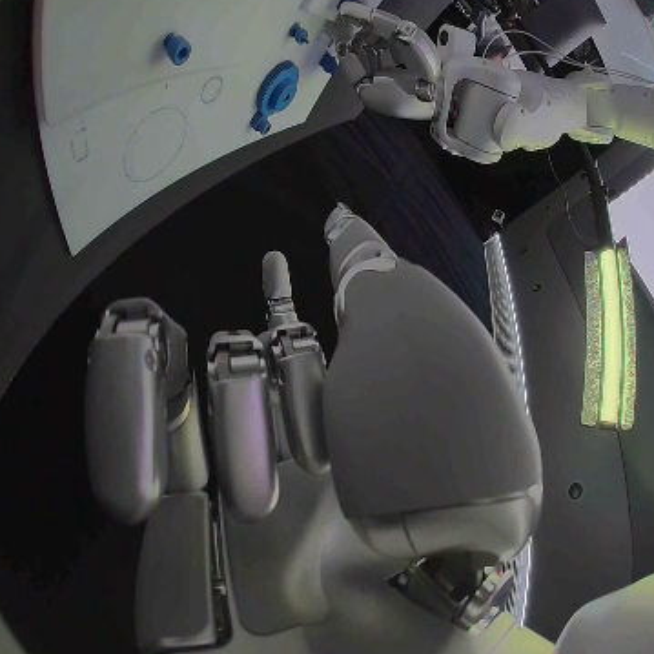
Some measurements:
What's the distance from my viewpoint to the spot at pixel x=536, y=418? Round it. I'd say 3 ft.
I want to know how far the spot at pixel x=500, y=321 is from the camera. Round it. Approximately 6 ft.
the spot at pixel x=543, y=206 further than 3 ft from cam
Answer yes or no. yes
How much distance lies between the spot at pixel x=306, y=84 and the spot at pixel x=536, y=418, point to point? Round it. Looks like 5 ft.
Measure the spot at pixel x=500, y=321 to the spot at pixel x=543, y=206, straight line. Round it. About 4 ft apart.
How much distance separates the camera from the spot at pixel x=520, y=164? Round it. 6 ft or so.
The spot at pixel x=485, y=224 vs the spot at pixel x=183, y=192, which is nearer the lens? That's the spot at pixel x=183, y=192.
